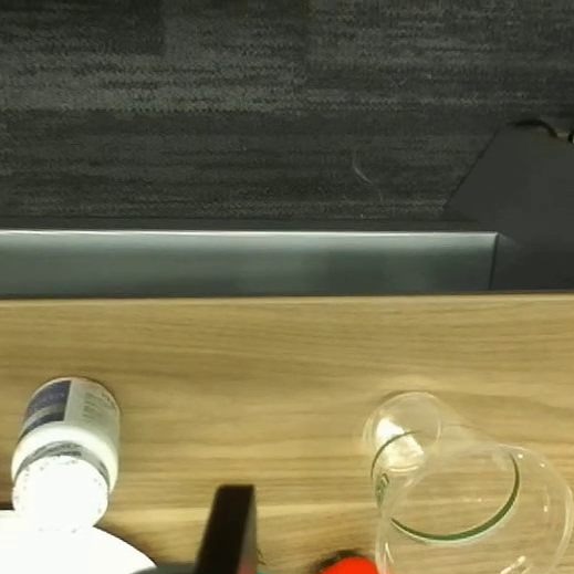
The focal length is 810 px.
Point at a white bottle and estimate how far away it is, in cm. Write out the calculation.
Pixel: (65, 455)
Edges: (15, 452), (118, 455)
Apparent size = sqrt((118 - 15)^2 + (455 - 452)^2) = 103 px
Physical size ≈ 4.3 cm
Distance from the camera = focal length * physical size / apparent size = 810 * 4.3 / 103 = 33.8 cm
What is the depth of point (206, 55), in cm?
134.9
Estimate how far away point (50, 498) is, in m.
0.345
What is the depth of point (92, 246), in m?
1.219
